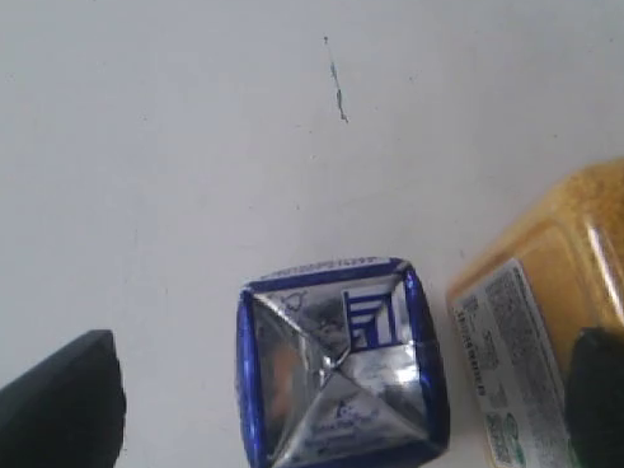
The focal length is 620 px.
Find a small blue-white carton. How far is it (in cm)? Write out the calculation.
Location: (341, 369)
Opposite edges: (237, 388), (441, 359)
Size in the image = √((441 − 237)² + (388 − 359)²) = 206 px
Physical size ≈ 4.9 cm
Distance = focal length × physical size / size in the image = 620 × 4.9 / 206 = 14.7 cm
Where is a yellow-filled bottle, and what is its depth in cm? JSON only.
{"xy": [569, 313], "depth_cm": 12.7}
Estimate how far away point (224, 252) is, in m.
0.258
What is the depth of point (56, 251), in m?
0.255
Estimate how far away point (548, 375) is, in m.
0.143
